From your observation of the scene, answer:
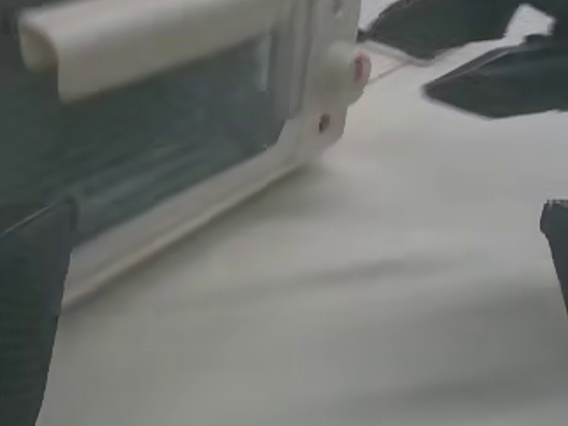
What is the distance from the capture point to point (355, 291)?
34.8cm

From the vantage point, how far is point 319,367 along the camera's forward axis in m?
0.308

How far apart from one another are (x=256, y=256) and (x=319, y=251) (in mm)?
34

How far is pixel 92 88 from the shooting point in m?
0.227

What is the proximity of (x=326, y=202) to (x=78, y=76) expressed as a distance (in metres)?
0.208

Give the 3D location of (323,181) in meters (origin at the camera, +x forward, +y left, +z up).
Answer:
(0.417, -0.023, 0.019)

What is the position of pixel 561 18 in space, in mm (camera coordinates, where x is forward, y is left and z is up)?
(297, -120, 84)

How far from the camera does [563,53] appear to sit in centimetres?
28.2

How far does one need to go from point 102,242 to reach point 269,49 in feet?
0.439

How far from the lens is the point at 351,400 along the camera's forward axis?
29.6cm

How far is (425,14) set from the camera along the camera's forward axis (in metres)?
0.342

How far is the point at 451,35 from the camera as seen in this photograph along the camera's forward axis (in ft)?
1.138

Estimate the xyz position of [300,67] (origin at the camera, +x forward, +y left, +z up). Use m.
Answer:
(0.365, -0.009, 0.077)

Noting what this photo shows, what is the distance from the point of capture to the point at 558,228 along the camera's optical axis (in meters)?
0.100

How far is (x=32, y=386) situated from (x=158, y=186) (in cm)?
25.5

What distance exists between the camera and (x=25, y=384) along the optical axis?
0.081 metres

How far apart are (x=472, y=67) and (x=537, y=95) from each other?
29mm
